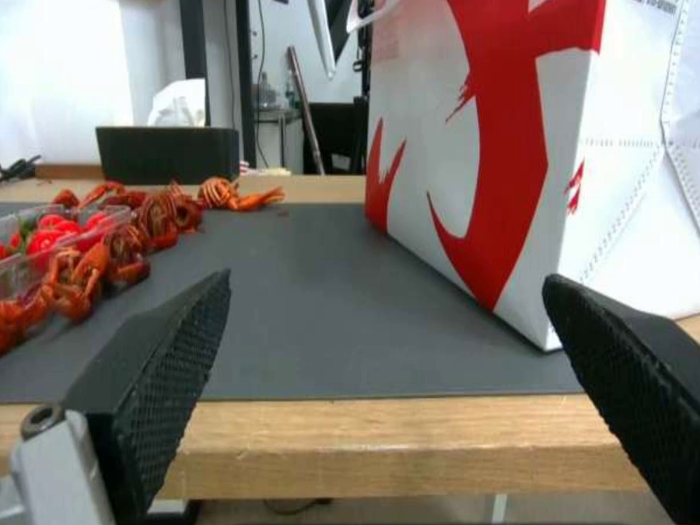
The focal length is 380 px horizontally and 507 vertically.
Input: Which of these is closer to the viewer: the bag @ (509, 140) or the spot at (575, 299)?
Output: The spot at (575, 299) is closer.
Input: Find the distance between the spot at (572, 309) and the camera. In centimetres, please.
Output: Roughly 10.4 cm from the viewpoint.
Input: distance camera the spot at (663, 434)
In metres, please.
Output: The camera is 0.075 m from the spot at (663, 434).
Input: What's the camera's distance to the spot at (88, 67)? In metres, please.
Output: 0.714 m from the camera.
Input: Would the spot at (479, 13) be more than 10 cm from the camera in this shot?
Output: Yes
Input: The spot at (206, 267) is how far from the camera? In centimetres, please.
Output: That's 35.5 cm.
